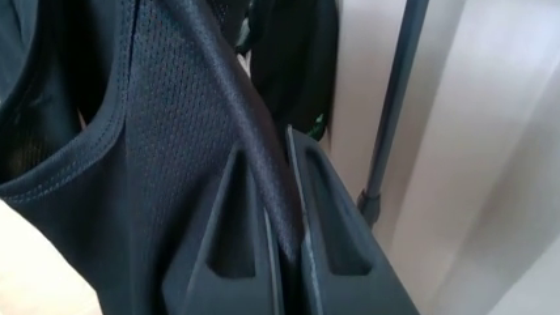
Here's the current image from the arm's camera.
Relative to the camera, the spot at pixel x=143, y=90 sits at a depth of 127 mm.
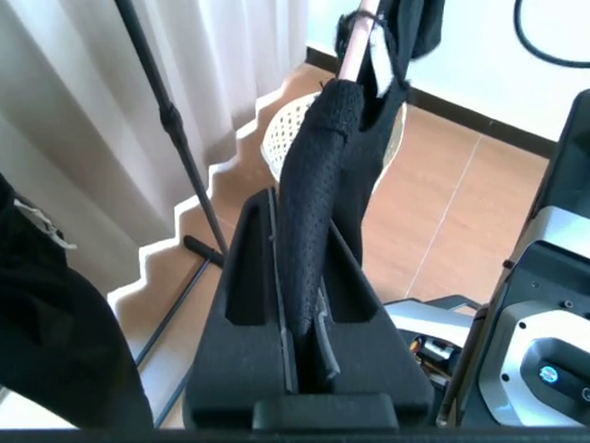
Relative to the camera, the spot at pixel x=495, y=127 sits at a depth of 1569 mm.
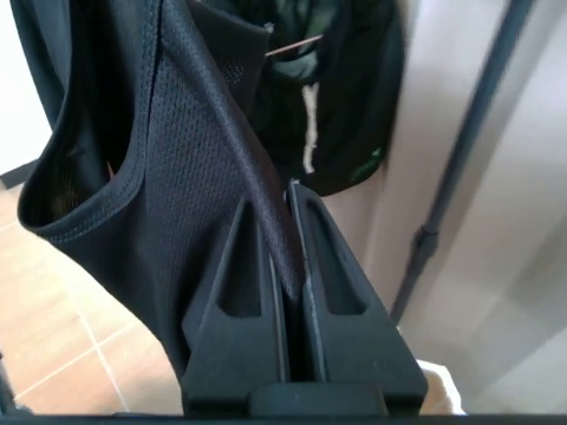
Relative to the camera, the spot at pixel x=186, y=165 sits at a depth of 126 mm.
